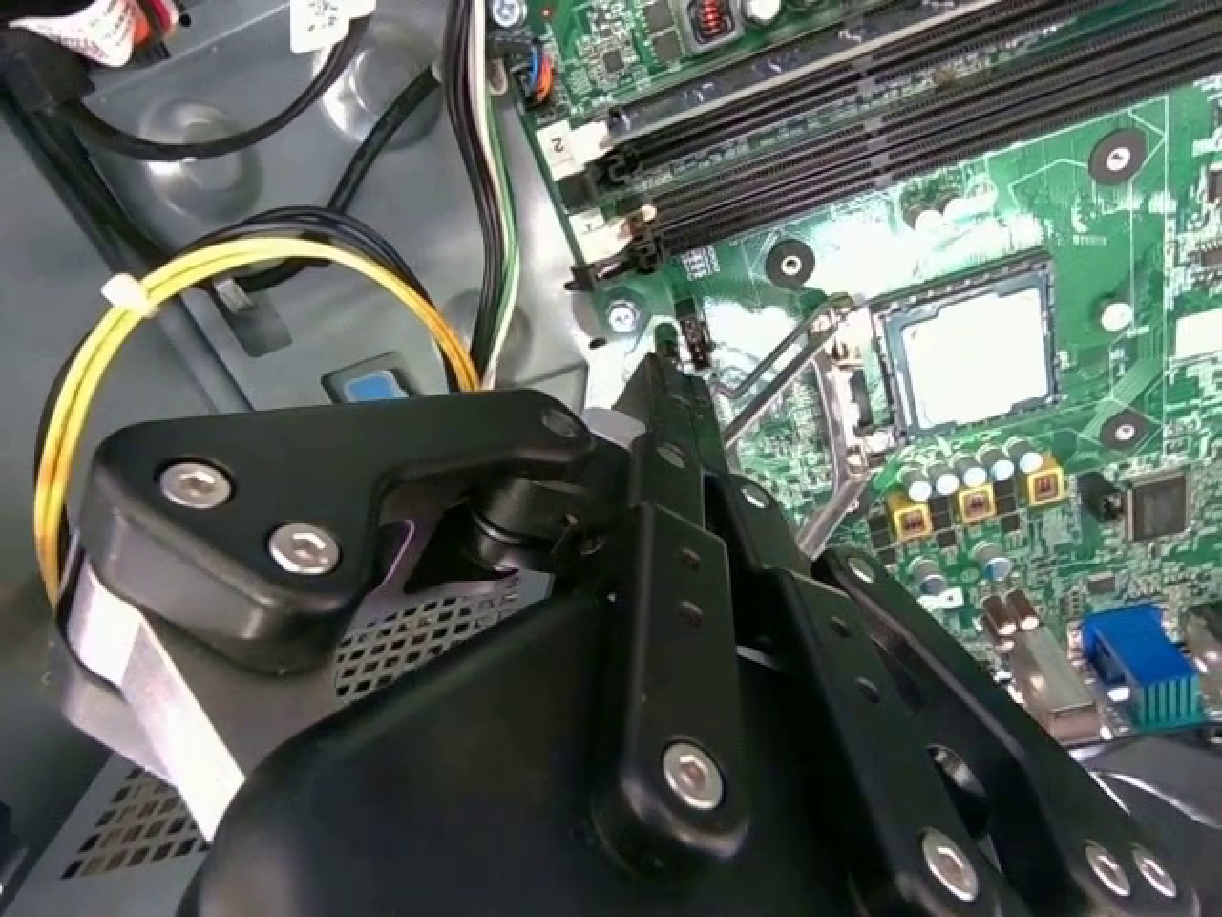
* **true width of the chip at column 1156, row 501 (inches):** 0.6
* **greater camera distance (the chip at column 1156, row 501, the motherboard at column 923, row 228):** chip
